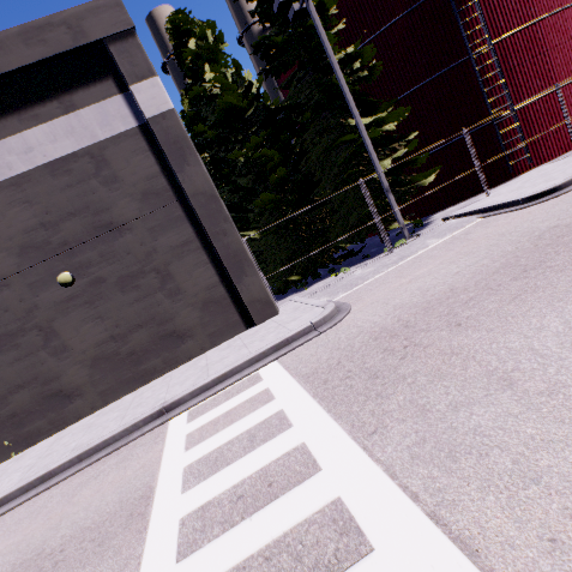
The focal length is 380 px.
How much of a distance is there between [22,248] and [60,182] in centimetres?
233

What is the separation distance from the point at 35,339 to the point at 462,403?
1268 centimetres

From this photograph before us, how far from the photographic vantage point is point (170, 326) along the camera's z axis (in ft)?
43.0

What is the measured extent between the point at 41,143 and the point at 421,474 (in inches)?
540

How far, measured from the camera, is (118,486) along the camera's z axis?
6733 millimetres

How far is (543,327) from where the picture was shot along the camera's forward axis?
4994 millimetres

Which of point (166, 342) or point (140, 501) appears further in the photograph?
point (166, 342)

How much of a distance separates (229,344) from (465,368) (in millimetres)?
8843

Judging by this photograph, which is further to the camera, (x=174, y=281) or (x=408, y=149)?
(x=408, y=149)

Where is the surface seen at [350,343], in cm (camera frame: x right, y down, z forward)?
(139, 126, 802)

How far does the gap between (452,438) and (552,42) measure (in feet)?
72.5

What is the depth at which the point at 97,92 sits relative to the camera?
12613 mm

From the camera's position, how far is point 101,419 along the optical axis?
11.3m

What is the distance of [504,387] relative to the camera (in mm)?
4190

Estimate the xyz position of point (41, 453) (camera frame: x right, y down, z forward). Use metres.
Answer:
(-6.83, 4.75, 10.69)

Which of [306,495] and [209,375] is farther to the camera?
[209,375]

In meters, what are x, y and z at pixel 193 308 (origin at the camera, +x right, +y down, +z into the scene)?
(-3.13, 0.85, 13.27)

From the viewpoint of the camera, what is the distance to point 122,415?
34.1 feet

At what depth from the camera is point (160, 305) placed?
13.0 metres

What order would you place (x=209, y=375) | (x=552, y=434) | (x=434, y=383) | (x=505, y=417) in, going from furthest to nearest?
(x=209, y=375)
(x=434, y=383)
(x=505, y=417)
(x=552, y=434)

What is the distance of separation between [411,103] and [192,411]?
1844 cm

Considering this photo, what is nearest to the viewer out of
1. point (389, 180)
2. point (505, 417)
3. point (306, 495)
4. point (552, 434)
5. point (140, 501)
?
point (552, 434)

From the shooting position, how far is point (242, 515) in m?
4.26
